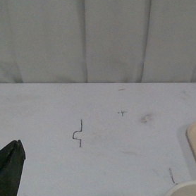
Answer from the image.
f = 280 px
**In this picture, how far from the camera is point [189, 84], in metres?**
Roughly 0.616 metres.

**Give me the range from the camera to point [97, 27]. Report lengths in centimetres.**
Roughly 52.5 centimetres.

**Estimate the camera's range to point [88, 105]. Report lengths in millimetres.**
Roughly 559 millimetres.

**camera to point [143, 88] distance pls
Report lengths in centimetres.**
Roughly 60.7 centimetres.

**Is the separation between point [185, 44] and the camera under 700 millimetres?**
Yes.

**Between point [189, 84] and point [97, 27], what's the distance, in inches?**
Roughly 9.7 inches.

